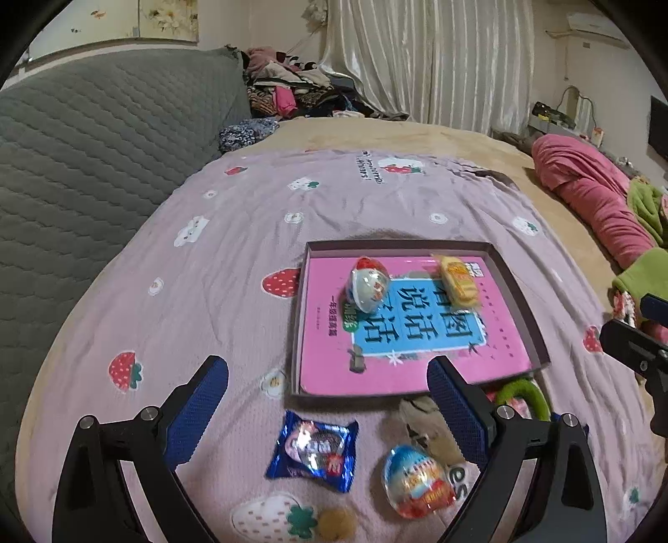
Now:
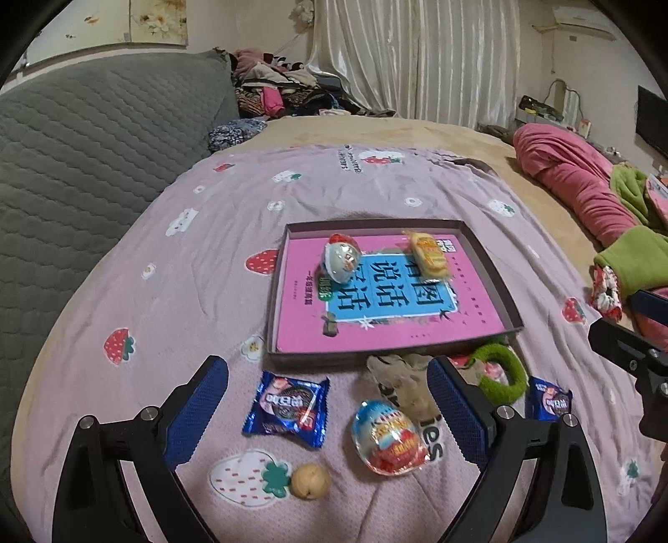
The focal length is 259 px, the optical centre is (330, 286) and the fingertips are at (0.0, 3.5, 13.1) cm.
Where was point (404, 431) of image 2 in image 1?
[436, 480]
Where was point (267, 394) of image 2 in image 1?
[292, 440]
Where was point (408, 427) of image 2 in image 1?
[440, 476]
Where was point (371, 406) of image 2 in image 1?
[403, 454]
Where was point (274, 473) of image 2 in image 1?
[299, 516]
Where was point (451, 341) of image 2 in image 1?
[481, 380]
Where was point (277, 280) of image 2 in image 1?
[298, 307]
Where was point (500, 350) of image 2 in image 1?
[526, 386]
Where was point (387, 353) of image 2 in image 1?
[418, 395]
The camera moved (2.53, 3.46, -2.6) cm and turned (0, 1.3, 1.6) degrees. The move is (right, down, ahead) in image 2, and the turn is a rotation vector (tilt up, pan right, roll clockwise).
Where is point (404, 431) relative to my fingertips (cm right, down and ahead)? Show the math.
Match in image 1: (436, 480)
Lens distortion: too large to triangulate
Estimated depth ≈ 17.4 cm
Right of the camera ≈ 5.8 cm
Down from the camera ≈ 11.4 cm
From the fingertips = (right, down, depth) − fingertips = (5.8, 11.4, 17.4) − (0.0, 3.5, 13.1) = (5.8, 7.9, 4.3) cm
Between the fingers? no
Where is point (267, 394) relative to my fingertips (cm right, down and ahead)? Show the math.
Match in image 1: (292, 440)
Lens distortion: too large to triangulate
Estimated depth ≈ 22.2 cm
Right of the camera ≈ -5.9 cm
Down from the camera ≈ 10.2 cm
From the fingertips = (right, down, depth) − fingertips = (-5.9, 10.2, 22.2) − (0.0, 3.5, 13.1) = (-5.9, 6.7, 9.1) cm
Between the fingers? no
